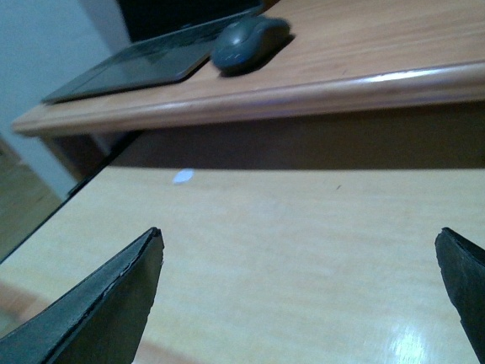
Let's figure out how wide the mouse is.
0.046 meters
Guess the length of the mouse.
0.077 meters
